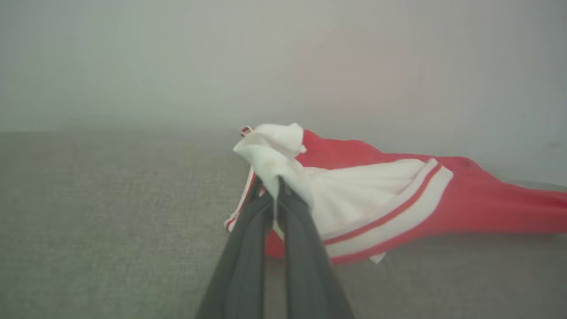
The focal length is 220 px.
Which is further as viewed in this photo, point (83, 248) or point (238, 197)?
point (238, 197)

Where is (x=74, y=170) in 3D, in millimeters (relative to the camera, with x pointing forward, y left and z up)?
(209, 206, -20)

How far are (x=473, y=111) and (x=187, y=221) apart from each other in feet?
1.609

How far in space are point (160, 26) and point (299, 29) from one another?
0.196 m

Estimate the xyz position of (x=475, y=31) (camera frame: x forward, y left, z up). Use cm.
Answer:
(30.0, -27.9, 17.3)

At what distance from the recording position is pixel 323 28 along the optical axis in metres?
0.302

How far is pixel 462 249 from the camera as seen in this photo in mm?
214

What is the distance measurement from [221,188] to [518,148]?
1.974 feet

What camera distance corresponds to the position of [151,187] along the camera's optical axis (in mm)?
211

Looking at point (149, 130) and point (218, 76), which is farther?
point (149, 130)

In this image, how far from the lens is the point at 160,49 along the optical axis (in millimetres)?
321

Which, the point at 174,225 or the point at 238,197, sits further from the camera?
the point at 238,197

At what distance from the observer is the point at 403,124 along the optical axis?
1.314 feet

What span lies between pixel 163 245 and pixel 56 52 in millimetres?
380

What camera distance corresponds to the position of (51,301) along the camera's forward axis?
124 mm

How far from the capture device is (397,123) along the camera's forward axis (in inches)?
15.67

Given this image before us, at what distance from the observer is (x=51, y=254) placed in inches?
5.73

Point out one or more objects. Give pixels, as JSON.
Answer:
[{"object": "garment", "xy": [487, 208]}]
